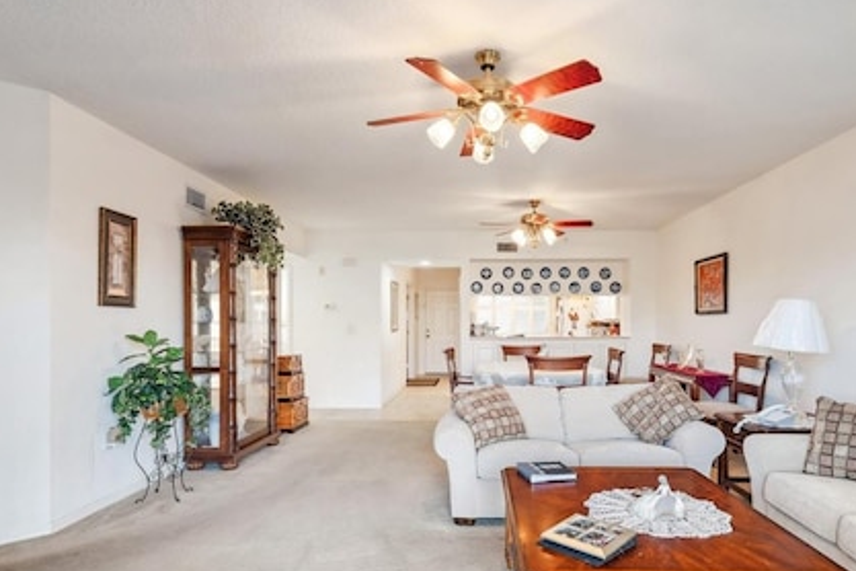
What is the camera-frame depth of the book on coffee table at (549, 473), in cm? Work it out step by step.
Opposite edges: (518, 473), (576, 472)
Physical size across the view ≈ 27.6 cm
Size in the image = sqrt((576 - 518)^2 + (473 - 472)^2) = 58 px
Focal length ≈ 540 px
Distance = focal length * physical size / size in the image = 540 * 27.6 / 58 = 257.0 cm
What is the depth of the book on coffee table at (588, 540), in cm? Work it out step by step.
Opposite edges: (539, 542), (637, 535)
Physical size across the view ≈ 32.1 cm
Size in the image = sqrt((637 - 539)^2 + (542 - 535)^2) = 98 px
Distance = focal length * physical size / size in the image = 540 * 32.1 / 98 = 176.9 cm
